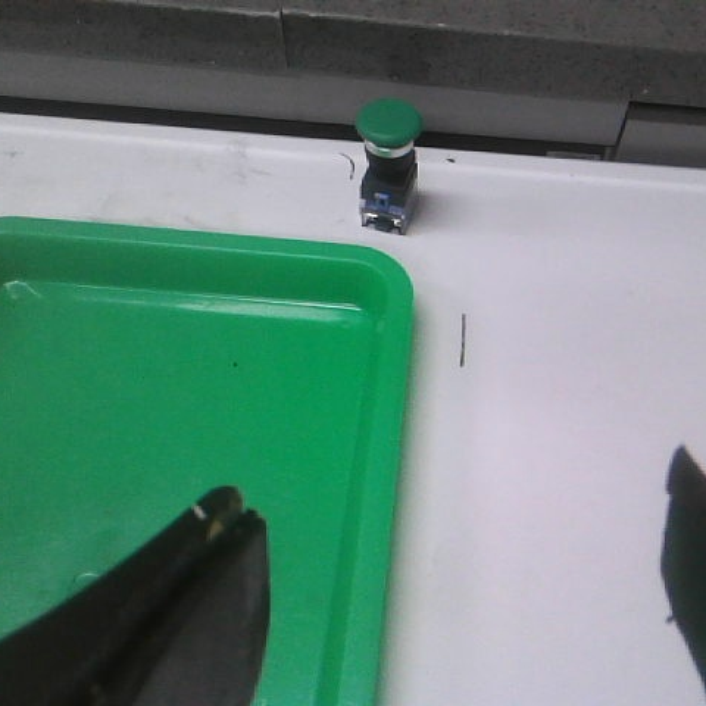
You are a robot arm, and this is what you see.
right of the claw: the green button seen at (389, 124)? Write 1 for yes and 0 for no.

0

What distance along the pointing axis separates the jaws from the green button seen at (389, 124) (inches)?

13.0 inches

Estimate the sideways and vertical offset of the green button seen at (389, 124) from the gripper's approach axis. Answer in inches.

1.5 inches to the left / 1.5 inches up

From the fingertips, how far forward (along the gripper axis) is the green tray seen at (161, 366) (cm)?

26.1 centimeters

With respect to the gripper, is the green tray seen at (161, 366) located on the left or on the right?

left

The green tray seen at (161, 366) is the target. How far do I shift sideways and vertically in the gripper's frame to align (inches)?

6.2 inches to the left / 3.2 inches down

